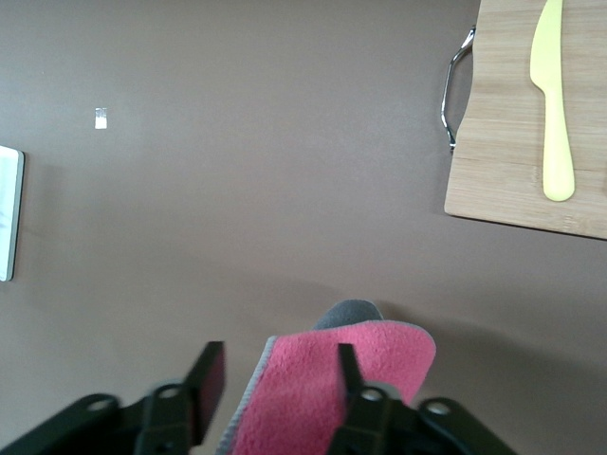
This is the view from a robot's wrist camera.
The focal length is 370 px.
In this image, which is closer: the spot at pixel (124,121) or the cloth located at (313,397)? the cloth located at (313,397)
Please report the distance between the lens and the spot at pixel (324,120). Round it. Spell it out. forty-one centimetres
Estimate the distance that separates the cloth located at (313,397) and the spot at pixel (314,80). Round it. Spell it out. thirty-five centimetres
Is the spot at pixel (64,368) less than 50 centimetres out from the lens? no
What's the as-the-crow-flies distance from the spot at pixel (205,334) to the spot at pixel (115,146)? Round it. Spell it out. thirty-one centimetres
